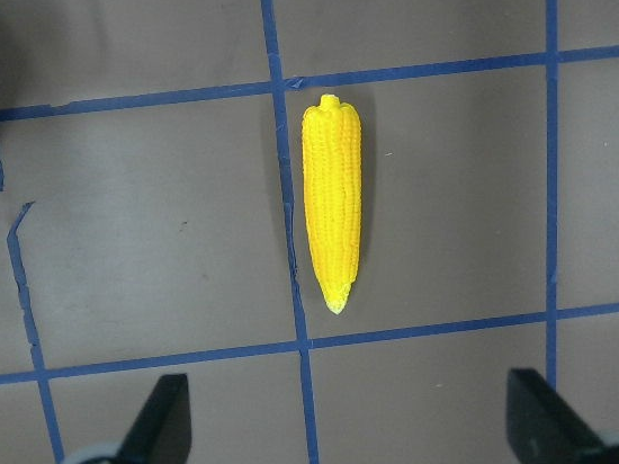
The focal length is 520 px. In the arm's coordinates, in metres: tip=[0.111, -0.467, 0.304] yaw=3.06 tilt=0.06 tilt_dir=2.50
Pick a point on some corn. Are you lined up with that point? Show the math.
Corn: pixel (330, 125)
Going straight down, the gripper lands at: (306, 220)
Offset right in the image ~ 0.019 m
Offset up in the image ~ 0.078 m
Image right, in the arm's axes = (cos(yaw), sin(yaw)) = (cos(3.06), sin(3.06)) = (-0.997, 0.082)
Image up, in the arm's axes = (-sin(yaw), cos(yaw)) = (-0.082, -0.997)
Move = offset right * image right + offset up * image up = 0.019 * (-0.997, 0.082) + 0.078 * (-0.082, -0.997) = (-0.025, -0.076) m
New position = tip + move = (0.111, -0.467) + (-0.025, -0.076) = (0.086, -0.543) m
Length of the move = sqrt((-0.025)**2 + (-0.076)**2) = 0.080 m
Lined up (within 0.02 m)? 0.080 >= 0.02, so no
